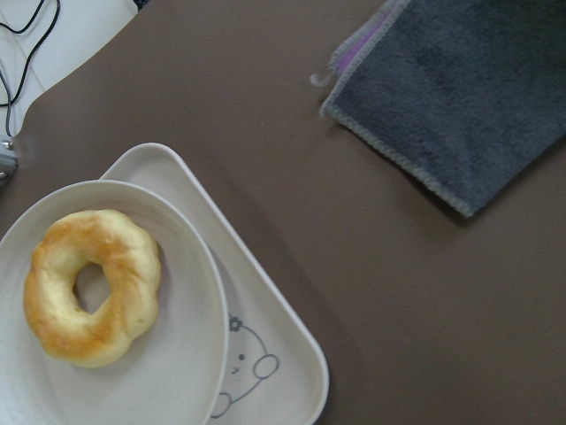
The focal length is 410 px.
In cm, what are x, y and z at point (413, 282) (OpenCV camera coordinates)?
(7.3, 4.0, 23.1)

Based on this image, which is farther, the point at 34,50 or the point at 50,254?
the point at 34,50

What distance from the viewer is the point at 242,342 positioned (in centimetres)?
25.8

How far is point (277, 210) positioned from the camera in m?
0.264

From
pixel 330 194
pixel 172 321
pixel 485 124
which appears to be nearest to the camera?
pixel 485 124

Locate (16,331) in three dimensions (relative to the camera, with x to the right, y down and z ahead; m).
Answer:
(-0.203, 0.091, 0.309)

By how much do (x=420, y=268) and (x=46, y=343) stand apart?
0.797 ft

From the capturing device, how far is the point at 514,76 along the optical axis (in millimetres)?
223

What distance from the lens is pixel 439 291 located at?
22.7 cm

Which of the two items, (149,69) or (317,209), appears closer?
(317,209)

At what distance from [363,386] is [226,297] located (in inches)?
3.89

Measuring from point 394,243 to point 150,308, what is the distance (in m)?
0.159

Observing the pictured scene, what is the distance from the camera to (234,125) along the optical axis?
0.282m

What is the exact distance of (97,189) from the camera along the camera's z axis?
29.7 centimetres

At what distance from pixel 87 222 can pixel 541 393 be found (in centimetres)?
28.4

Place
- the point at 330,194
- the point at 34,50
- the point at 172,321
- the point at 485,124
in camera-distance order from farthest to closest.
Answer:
1. the point at 34,50
2. the point at 172,321
3. the point at 330,194
4. the point at 485,124

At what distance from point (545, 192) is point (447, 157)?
0.172 ft

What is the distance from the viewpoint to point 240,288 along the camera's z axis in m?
0.263

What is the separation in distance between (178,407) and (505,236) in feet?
0.737

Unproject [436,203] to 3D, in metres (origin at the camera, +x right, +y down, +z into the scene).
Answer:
(0.087, -0.005, 0.233)

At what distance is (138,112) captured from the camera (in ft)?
1.020

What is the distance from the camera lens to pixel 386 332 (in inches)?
9.17

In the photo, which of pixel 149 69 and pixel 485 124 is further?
pixel 149 69
